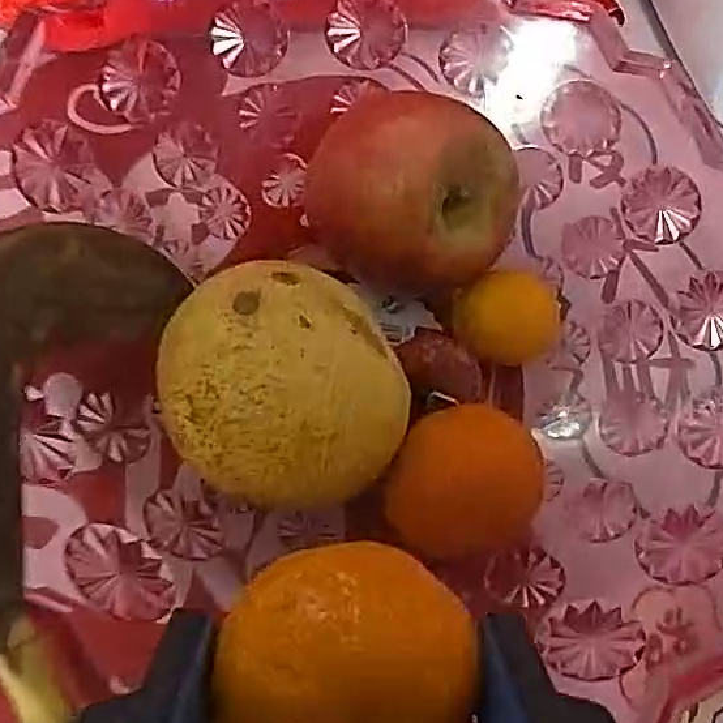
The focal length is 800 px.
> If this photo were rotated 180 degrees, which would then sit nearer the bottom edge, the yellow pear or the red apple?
the red apple
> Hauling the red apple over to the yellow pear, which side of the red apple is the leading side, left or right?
left
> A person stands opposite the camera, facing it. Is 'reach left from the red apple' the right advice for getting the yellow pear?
no
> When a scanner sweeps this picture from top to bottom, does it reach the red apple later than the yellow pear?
no
